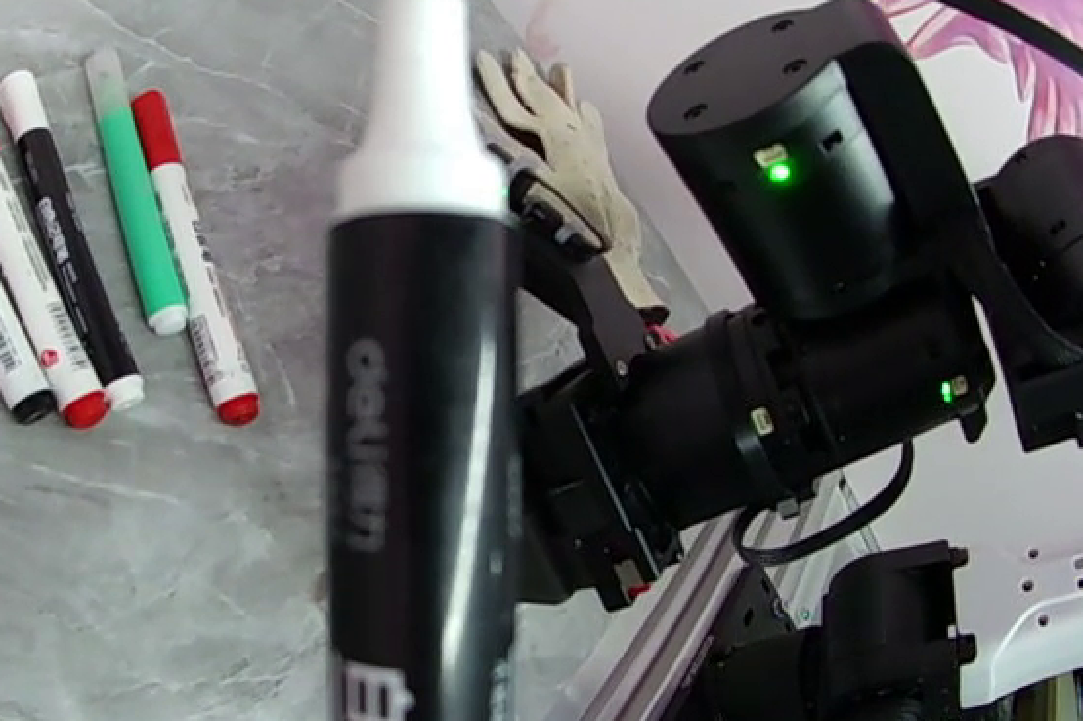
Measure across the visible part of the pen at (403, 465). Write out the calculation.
Real size ≈ 1.2 cm
Opposite edges: (329, 465), (513, 465)
Apparent size = 513 - 329 = 184 px
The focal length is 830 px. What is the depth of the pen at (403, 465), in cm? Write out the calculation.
Distance from the camera = focal length × real size / apparent size = 830 × 1.2 / 184 = 5.4 cm
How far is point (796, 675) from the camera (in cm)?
35.5
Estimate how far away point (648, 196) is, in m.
0.603
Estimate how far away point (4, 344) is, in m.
0.232
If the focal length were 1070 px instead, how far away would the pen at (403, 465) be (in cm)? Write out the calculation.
Distance from the camera = focal length × real size / apparent size = 1070 × 1.2 / 184 = 7.0 cm
